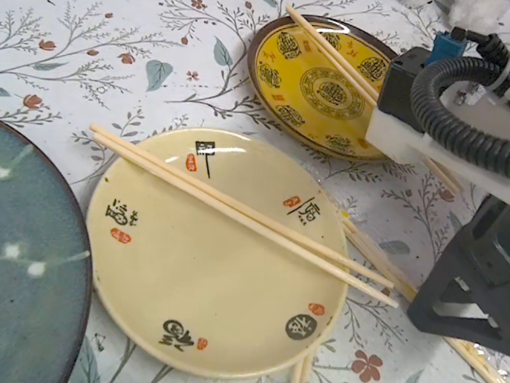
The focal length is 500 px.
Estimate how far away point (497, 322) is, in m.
0.227
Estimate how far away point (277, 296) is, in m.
0.278
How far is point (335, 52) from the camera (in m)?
0.389
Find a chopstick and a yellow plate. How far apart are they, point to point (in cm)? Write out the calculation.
Chopstick: pixel (255, 221), depth ≈ 28.8 cm
Yellow plate: pixel (225, 308), depth ≈ 26.7 cm
Gap in the image plane ≈ 4.5 cm
Depth gap = 28.8 - 26.7 = 2.1 cm
Straight-line distance = sqrt(gap in the image plane^2 + depth gap^2) = sqrt(4.5^2 + 2.1^2) = 5.0 cm
